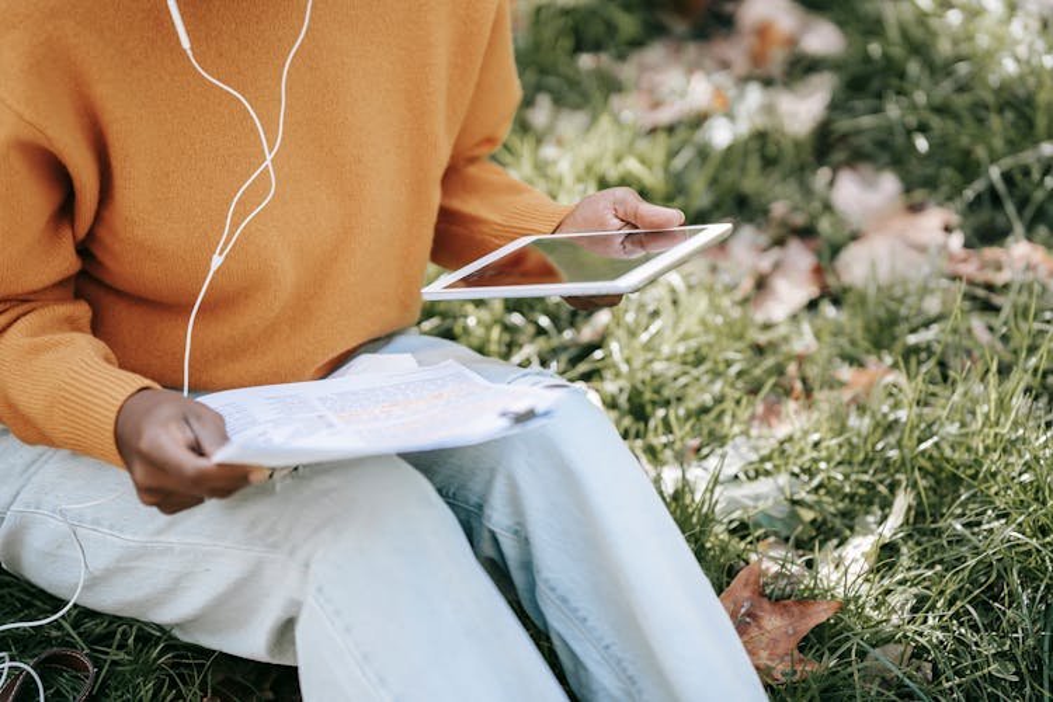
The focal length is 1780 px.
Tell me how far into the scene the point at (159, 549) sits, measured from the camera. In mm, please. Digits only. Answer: 1404
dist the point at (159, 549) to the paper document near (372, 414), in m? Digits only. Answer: 0.231
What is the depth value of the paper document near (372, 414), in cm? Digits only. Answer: 130.4
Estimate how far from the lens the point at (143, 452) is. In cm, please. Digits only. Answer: 129.6
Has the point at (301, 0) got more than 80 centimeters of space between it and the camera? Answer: yes
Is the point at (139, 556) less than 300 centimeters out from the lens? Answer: yes
